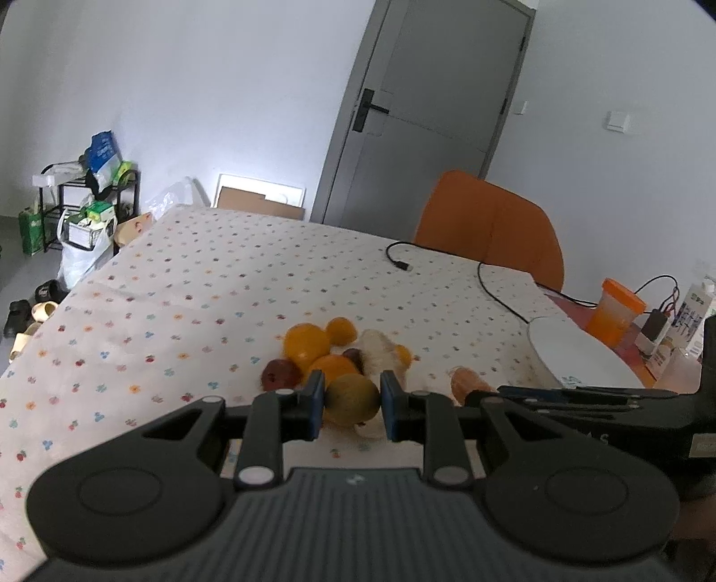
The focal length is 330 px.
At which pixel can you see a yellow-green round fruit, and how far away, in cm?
(351, 399), 12.8 cm

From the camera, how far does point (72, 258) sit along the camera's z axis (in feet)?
3.737

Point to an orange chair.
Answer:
(490,223)

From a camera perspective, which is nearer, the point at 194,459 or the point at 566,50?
the point at 194,459

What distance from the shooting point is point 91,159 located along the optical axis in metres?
1.136

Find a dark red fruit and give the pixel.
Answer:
(280,375)

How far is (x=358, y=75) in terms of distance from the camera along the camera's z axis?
4.506 feet

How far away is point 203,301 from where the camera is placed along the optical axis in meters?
0.285

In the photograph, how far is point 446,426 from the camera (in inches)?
3.16

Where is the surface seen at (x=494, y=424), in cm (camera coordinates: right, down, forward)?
(3.7, 3.3, 7.9)

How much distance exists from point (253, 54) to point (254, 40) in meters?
0.083

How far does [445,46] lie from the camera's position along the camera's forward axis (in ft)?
4.353

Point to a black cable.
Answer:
(401, 265)

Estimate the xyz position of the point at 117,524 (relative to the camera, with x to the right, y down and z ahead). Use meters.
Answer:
(-0.042, 0.039, 0.036)

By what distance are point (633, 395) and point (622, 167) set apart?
1.141 meters

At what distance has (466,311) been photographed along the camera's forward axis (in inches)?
16.56

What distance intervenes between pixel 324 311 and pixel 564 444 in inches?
10.91

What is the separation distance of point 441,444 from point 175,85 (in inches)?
74.18

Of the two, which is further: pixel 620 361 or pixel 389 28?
pixel 389 28

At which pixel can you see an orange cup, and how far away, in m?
[619, 310], 0.457 m

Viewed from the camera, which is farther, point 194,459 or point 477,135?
point 477,135

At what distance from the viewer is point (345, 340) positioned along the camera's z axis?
286mm
